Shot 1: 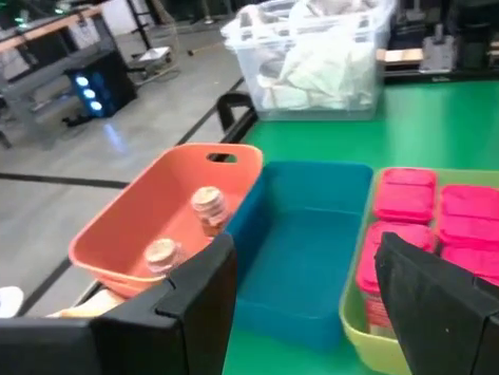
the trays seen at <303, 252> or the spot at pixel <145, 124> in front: the trays seen at <303, 252>
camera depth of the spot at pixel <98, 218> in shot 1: 38 centimeters
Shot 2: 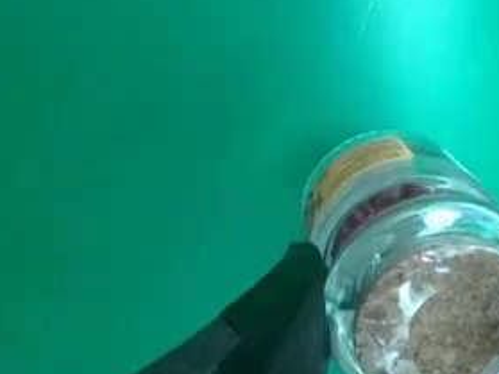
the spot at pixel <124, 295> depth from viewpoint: 19 centimeters
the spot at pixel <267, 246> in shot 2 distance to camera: 18 centimeters
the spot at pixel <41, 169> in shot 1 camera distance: 323 centimeters
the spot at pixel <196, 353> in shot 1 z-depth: 7 centimeters
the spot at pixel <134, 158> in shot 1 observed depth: 291 centimeters
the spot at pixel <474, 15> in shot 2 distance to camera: 16 centimeters
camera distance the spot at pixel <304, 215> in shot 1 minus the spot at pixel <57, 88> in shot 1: -390 centimeters
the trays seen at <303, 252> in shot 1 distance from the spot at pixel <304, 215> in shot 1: 6 centimeters
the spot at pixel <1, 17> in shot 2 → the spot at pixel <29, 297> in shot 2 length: 8 centimeters
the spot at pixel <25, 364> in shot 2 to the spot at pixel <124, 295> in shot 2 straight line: 4 centimeters
